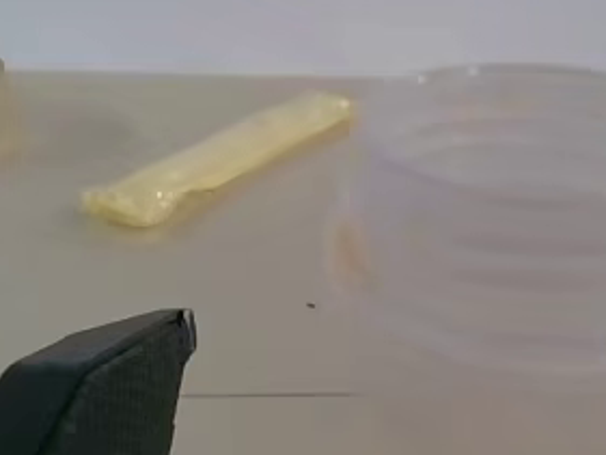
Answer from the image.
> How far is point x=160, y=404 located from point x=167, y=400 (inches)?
The segment joining point x=160, y=404 and point x=167, y=400 has a length of 0.1 in.
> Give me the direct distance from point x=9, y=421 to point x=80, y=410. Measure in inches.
Point x=9, y=421 and point x=80, y=410 sit about 0.2 in from each other.
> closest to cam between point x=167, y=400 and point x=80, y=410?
For point x=167, y=400 versus point x=80, y=410, closer to the camera is point x=80, y=410.
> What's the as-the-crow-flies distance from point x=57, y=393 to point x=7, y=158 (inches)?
A string stretched from point x=57, y=393 to point x=7, y=158 would measure 20.1 in.
